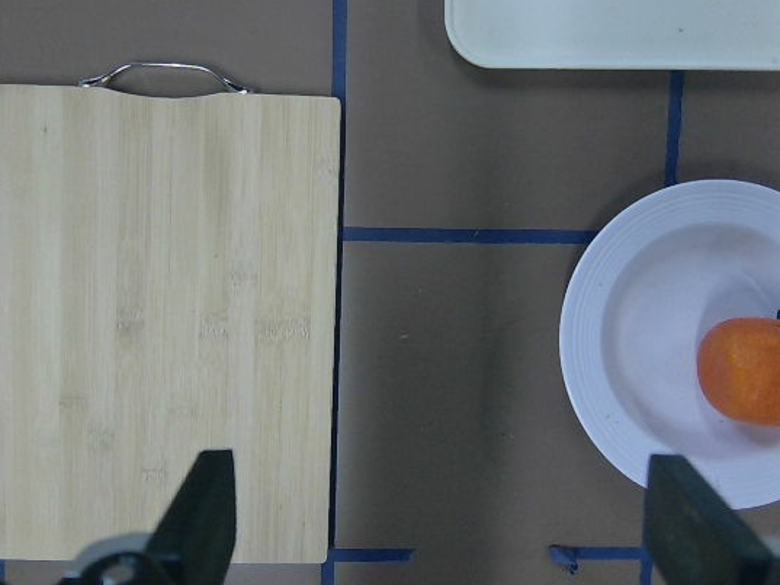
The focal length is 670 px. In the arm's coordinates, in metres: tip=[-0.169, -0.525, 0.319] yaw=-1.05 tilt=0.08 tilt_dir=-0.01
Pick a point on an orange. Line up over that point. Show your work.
Orange: pixel (763, 375)
Going straight down, the gripper lands at: (380, 300)
Offset right in the image: about 0.250 m
Offset up in the image: about -0.049 m
Image right, in the arm's axes = (cos(yaw), sin(yaw)) = (cos(-1.05), sin(-1.05)) = (0.498, -0.867)
Image up, in the arm's axes = (-sin(yaw), cos(yaw)) = (0.867, 0.498)
Move = offset right * image right + offset up * image up = 0.250 * (0.498, -0.867) + (-0.049) * (0.867, 0.498) = (0.082, -0.241) m
Goal = tip + move = (-0.169, -0.525) + (0.082, -0.241) = (-0.087, -0.766) m
Length of the move = sqrt(0.082^2 + (-0.241)^2) = 0.255 m
Lined up already (within 0.02 m)? 0.255 >= 0.02, so no
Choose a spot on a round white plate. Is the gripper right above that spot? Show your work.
Round white plate: pixel (699, 254)
Going straight down, the gripper lands at: (380, 300)
Offset right in the image: about 0.226 m
Offset up in the image: about 0.030 m
Image right, in the arm's axes = (cos(yaw), sin(yaw)) = (cos(-1.05), sin(-1.05)) = (0.498, -0.867)
Image up, in the arm's axes = (-sin(yaw), cos(yaw)) = (0.867, 0.498)
Move = offset right * image right + offset up * image up = 0.226 * (0.498, -0.867) + 0.030 * (0.867, 0.498) = (0.139, -0.181) m
Goal = tip + move = (-0.169, -0.525) + (0.139, -0.181) = (-0.030, -0.706) m
Length of the move = sqrt(0.139^2 + (-0.181)^2) = 0.228 m
Lined up (within 0.02 m)? 0.228 >= 0.02, so no
